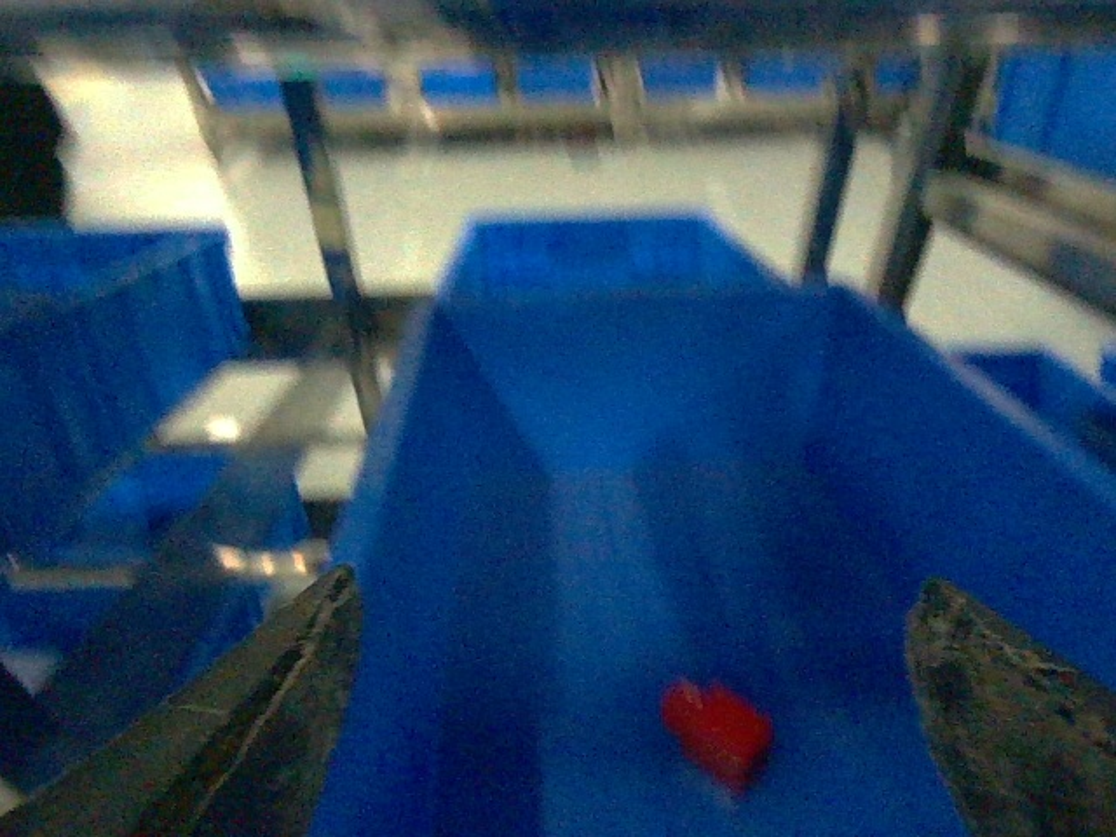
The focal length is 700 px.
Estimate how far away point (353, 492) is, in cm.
32.9
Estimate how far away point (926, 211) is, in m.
0.858
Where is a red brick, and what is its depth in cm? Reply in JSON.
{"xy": [715, 726], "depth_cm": 36.9}
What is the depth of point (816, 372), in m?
0.597
